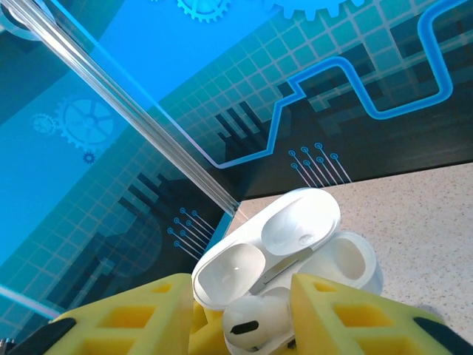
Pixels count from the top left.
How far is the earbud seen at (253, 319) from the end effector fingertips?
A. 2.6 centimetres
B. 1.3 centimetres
B. 1.3 centimetres
